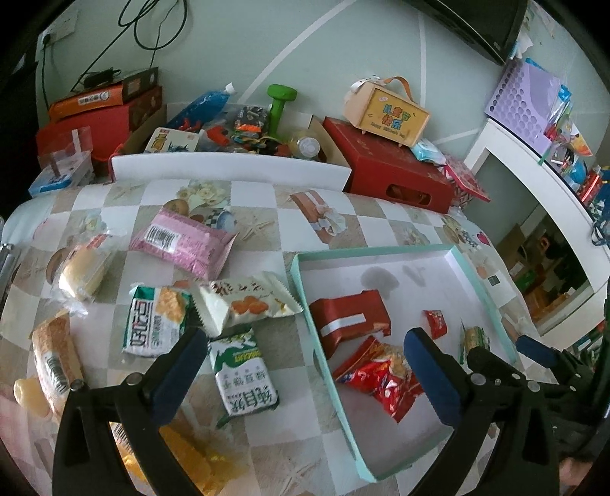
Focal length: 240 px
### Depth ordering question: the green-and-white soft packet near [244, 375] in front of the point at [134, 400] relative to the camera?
no

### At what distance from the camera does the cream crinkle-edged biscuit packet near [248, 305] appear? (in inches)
7.3 in

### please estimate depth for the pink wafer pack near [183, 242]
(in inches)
8.0 in

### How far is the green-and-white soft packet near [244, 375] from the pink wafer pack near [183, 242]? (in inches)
5.3 in

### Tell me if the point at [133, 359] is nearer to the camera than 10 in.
yes

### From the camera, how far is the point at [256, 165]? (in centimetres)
33.5 cm

